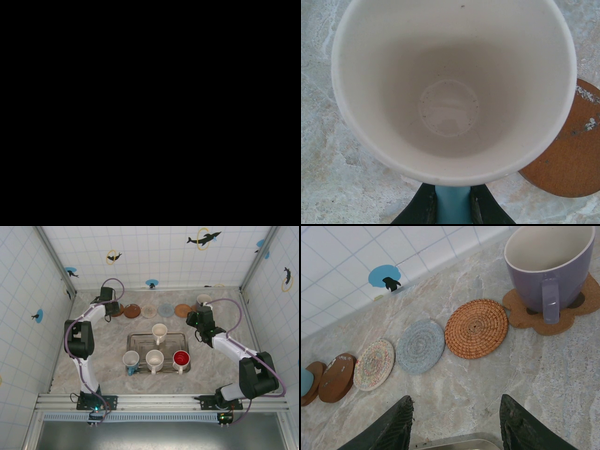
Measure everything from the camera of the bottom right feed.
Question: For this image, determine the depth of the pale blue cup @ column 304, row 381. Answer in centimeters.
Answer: 41.1

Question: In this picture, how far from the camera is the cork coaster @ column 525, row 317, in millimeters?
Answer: 259

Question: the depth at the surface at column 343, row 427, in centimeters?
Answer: 33.7

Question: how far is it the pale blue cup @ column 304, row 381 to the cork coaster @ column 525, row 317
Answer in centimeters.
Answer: 48.2

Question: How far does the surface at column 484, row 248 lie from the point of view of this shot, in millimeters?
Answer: 405

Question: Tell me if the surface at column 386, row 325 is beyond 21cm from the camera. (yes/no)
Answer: Yes

